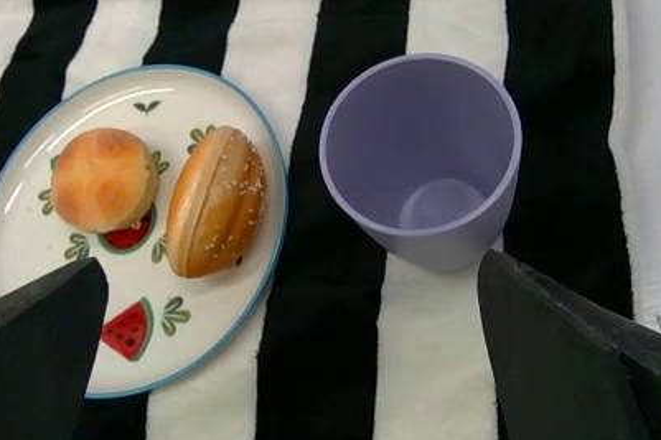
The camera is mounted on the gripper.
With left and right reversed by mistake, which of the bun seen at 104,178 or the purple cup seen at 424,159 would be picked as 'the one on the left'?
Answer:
the purple cup
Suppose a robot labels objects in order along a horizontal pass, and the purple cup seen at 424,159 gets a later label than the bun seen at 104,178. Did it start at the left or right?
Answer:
left
